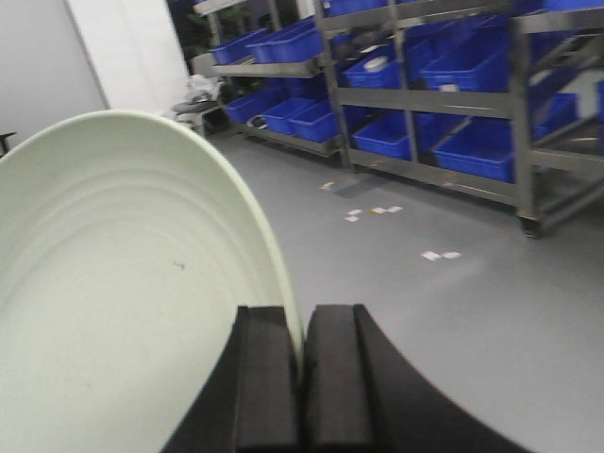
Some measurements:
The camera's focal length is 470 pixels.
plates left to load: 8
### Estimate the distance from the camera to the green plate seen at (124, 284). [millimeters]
164

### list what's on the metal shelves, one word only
Bins

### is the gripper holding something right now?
Yes, it's holding a pale round plate-like object.

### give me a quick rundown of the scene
A dark gripper is holding a pale, round, plate-like object close to the camera on the left. Behind it is a smooth grey floor with a few small light patches on it. Metal racks with blue bins stand in the background.

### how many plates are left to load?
8 plates left

